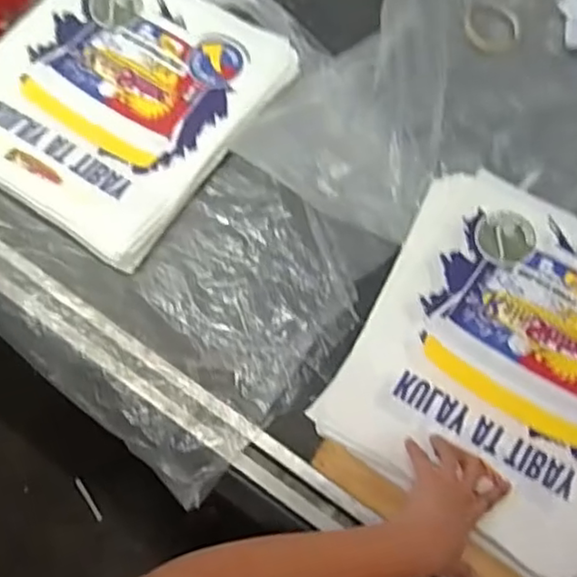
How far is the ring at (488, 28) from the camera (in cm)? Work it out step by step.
Opposite edges: (463, 27), (520, 27)
Actual span ≈ 8.2 cm
Apparent span = 520 - 463 = 57 px
Focal length ≈ 660 px
Distance = focal length * actual span / apparent span = 660 * 8.2 / 57 = 94.9 cm
